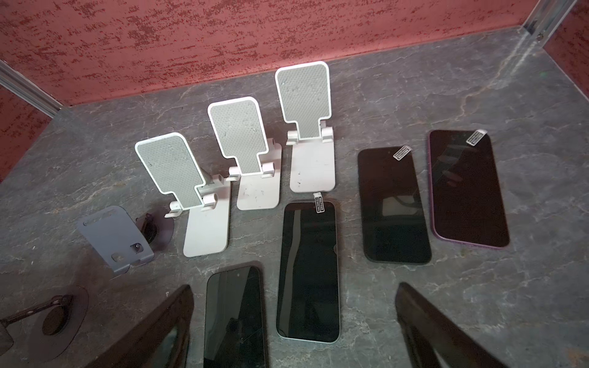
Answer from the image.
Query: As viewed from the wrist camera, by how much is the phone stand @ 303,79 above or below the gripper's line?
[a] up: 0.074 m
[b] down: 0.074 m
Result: a
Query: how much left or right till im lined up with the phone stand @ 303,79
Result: Right: 0.019 m.
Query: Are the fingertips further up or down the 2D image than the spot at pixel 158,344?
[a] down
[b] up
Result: b
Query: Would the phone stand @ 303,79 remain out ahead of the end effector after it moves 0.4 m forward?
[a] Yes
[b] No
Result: b
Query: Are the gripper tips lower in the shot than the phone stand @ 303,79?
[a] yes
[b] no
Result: a
